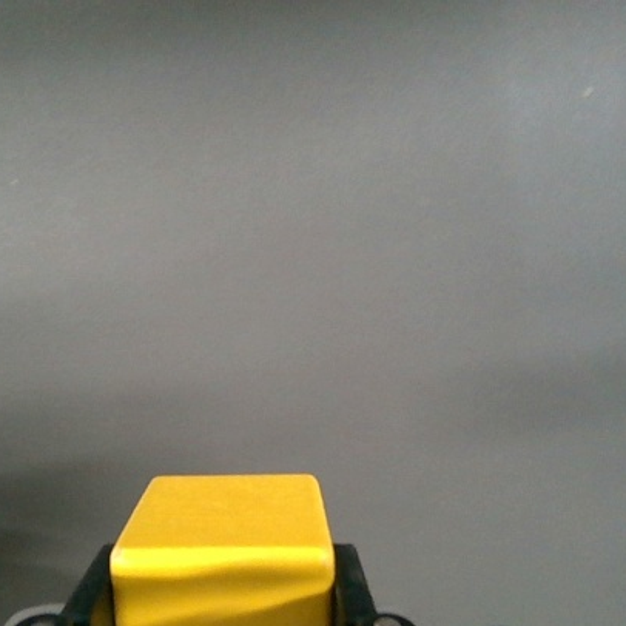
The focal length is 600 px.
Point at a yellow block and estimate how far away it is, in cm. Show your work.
Position in the image: (222, 558)
Endpoints: (116, 607), (329, 607)
Span in pixels = 329 - 116 = 213 px
Real span ≈ 4.6 cm
Distance = focal length * real span / span in pixels = 600 * 4.6 / 213 = 13.0 cm
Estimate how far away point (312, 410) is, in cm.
45.7
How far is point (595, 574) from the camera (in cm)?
49.2
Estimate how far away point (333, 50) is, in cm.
39.3
